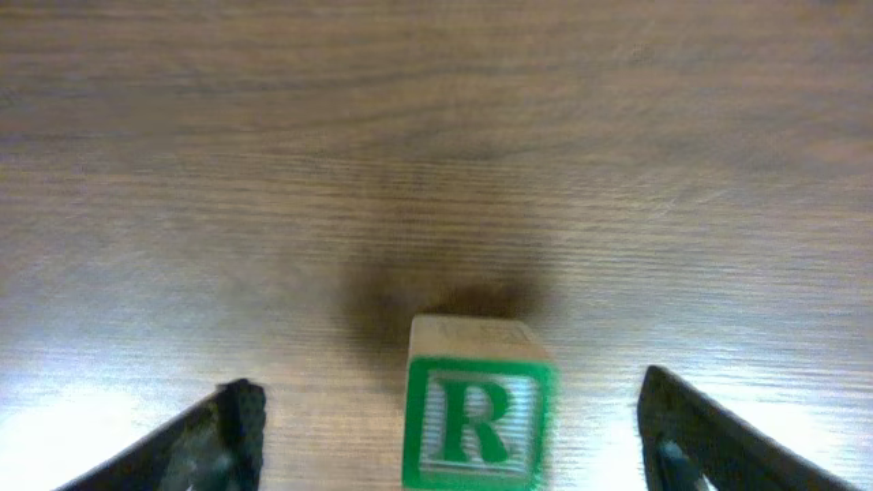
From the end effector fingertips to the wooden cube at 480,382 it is 0.5 in.
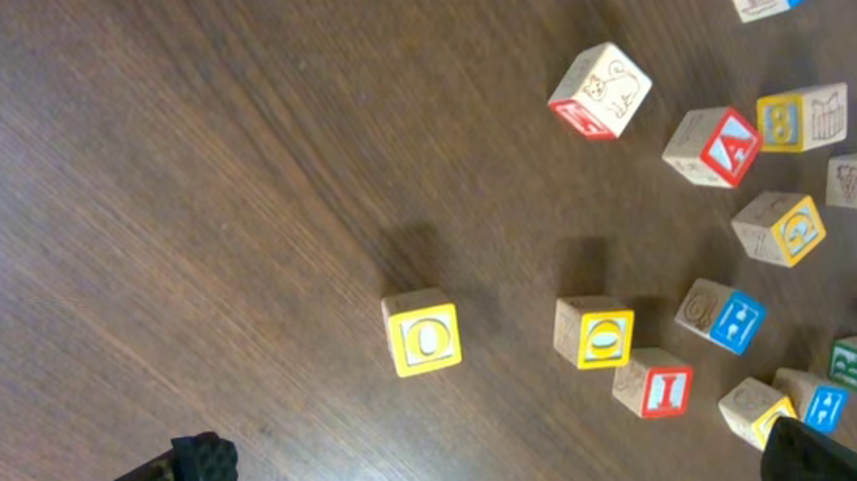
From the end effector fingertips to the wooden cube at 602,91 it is 7.4 in.
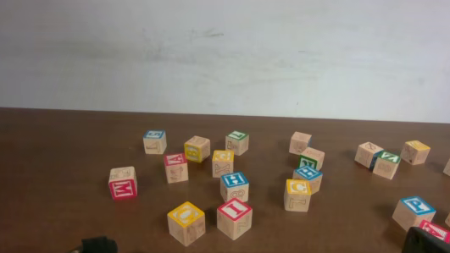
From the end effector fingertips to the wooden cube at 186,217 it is 8.7 in.
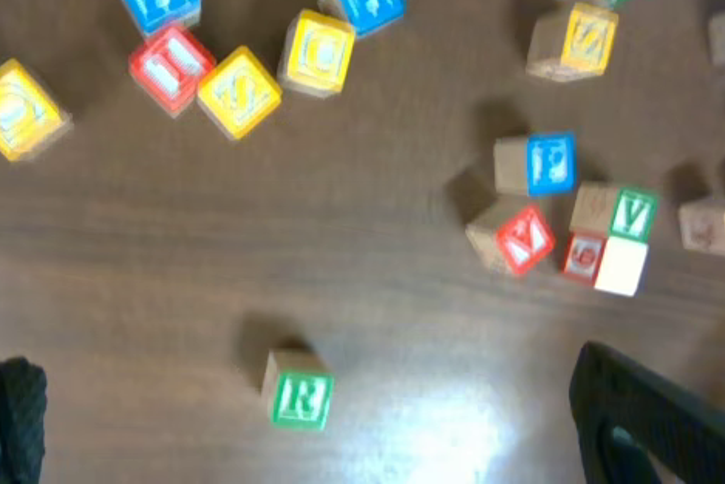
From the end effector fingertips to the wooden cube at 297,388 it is 7.1 in.
